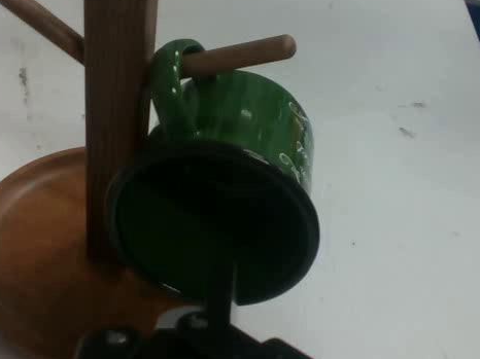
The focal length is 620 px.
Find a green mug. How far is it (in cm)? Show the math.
Location: (214, 191)
Opposite edges: (187, 297), (260, 76)
Span in pixels = sqrt((260 - 187)**2 + (297 - 76)**2) = 233 px
Actual span ~ 10.7 cm
Depth = focal length * actual span / span in pixels = 620 * 10.7 / 233 = 28.5 cm
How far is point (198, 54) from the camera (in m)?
0.248
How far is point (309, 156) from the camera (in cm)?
28.9
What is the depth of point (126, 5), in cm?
21.8
